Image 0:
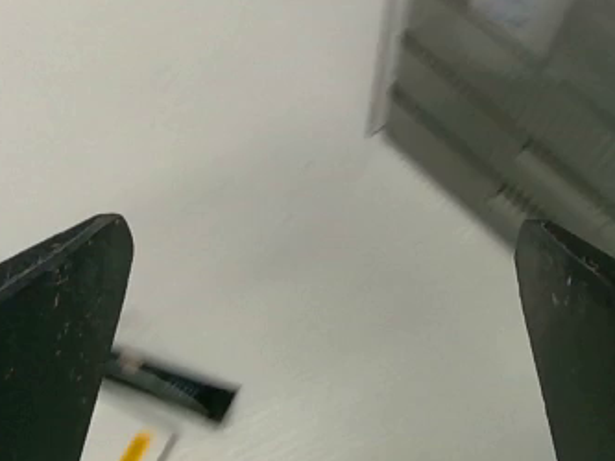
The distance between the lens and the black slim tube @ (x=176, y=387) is 37.3cm.
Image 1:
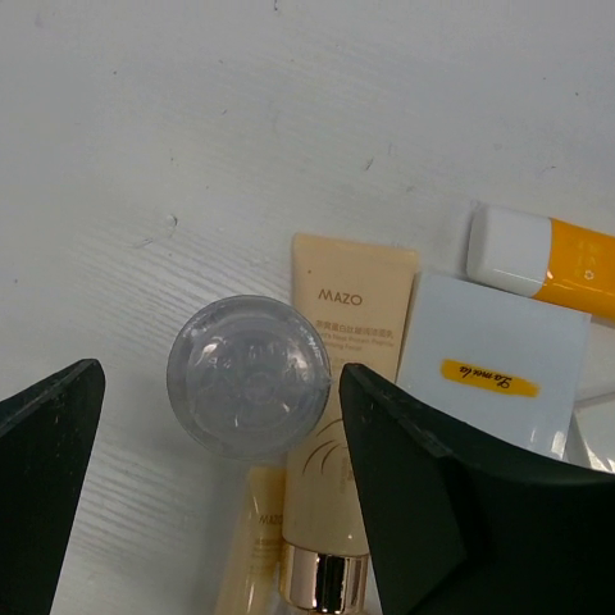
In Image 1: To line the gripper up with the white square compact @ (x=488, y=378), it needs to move 10.7cm to the right.
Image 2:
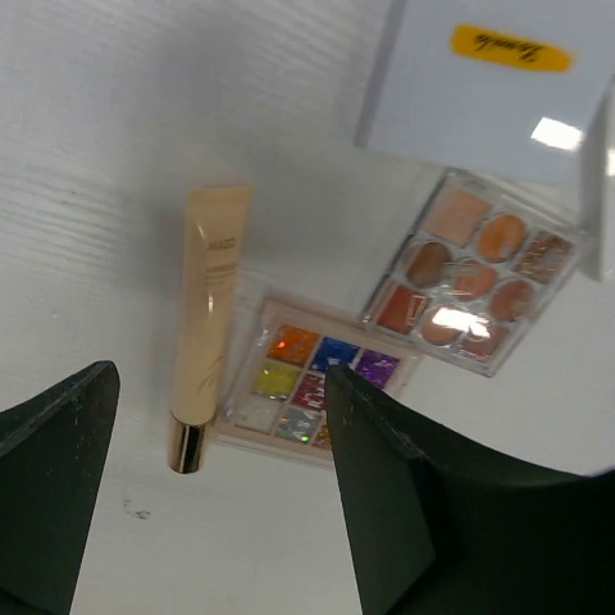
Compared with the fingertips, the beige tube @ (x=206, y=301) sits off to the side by 0.7cm to the left.
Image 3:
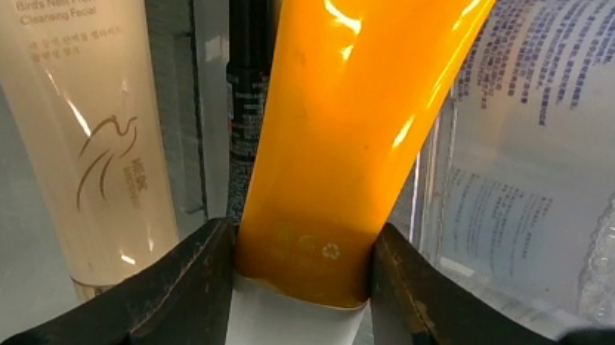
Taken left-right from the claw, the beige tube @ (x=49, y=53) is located 6.3cm to the left.
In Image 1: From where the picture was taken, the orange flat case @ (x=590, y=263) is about 20.2cm away.
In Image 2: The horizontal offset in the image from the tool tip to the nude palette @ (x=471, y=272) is 9.6cm to the right.
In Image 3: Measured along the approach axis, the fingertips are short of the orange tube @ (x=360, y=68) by 0.6cm.
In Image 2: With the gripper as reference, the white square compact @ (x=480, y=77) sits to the right.
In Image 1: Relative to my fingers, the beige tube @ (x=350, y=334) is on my right.
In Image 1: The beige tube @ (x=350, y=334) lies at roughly 19.9cm from the camera.
